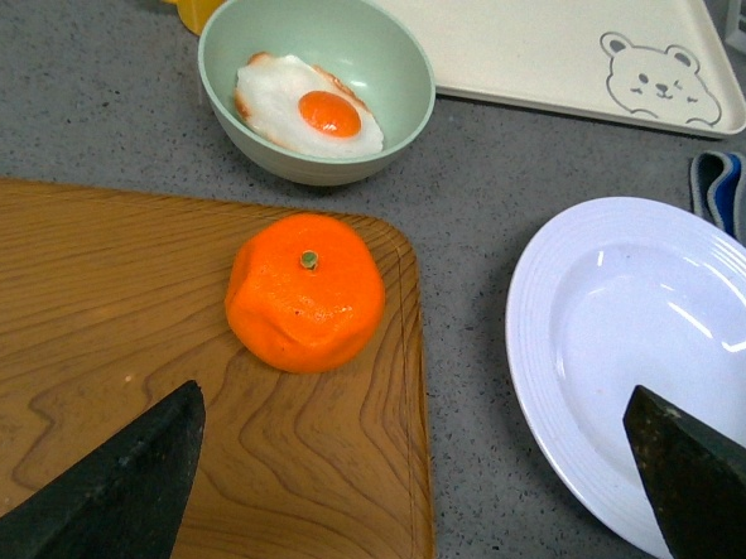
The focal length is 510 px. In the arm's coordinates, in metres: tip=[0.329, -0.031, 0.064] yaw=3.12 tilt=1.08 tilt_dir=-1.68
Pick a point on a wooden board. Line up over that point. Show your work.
Wooden board: pixel (92, 289)
Going straight down, the gripper lands at: (322, 522)
Gap right in the picture: about -0.121 m
Gap up in the picture: about 0.098 m
Picture right, in the arm's axes = (cos(yaw), sin(yaw)) = (cos(3.12), sin(3.12)) = (-1.000, 0.022)
Picture up, in the arm's axes = (-sin(yaw), cos(yaw)) = (-0.022, -1.000)
Move = gap right * picture right + gap up * picture up = -0.121 * (-1.000, 0.022) + 0.098 * (-0.022, -1.000) = (0.119, -0.101) m
Target = tip + move = (0.329, -0.031) + (0.119, -0.101) = (0.448, -0.132) m
Distance to move = sqrt(0.119^2 + (-0.101)^2) = 0.156 m
Lined up already (within 0.02 m)? 0.156 >= 0.02, so no
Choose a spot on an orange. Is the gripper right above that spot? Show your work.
Orange: pixel (306, 295)
Going straight down, the gripper lands at: (322, 522)
Gap right in the picture: about -0.019 m
Gap up in the picture: about 0.078 m
Picture right, in the arm's axes = (cos(yaw), sin(yaw)) = (cos(3.12), sin(3.12)) = (-1.000, 0.022)
Picture up, in the arm's axes = (-sin(yaw), cos(yaw)) = (-0.022, -1.000)
Move = gap right * picture right + gap up * picture up = -0.019 * (-1.000, 0.022) + 0.078 * (-0.022, -1.000) = (0.017, -0.078) m
Target = tip + move = (0.329, -0.031) + (0.017, -0.078) = (0.346, -0.109) m
Distance to move = sqrt(0.017^2 + (-0.078)^2) = 0.080 m
Lined up (within 0.02 m)? 0.080 >= 0.02, so no
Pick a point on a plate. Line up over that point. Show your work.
Plate: pixel (634, 293)
Going straight down, the gripper lands at: (322, 522)
Gap right in the picture: about 0.192 m
Gap up in the picture: about 0.142 m
Picture right, in the arm's axes = (cos(yaw), sin(yaw)) = (cos(3.12), sin(3.12)) = (-1.000, 0.022)
Picture up, in the arm's axes = (-sin(yaw), cos(yaw)) = (-0.022, -1.000)
Move = gap right * picture right + gap up * picture up = 0.192 * (-1.000, 0.022) + 0.142 * (-0.022, -1.000) = (-0.195, -0.138) m
Target = tip + move = (0.329, -0.031) + (-0.195, -0.138) = (0.134, -0.169) m
Distance to move = sqrt((-0.195)^2 + (-0.138)^2) = 0.239 m
Lined up already (within 0.02 m)? 0.239 >= 0.02, so no
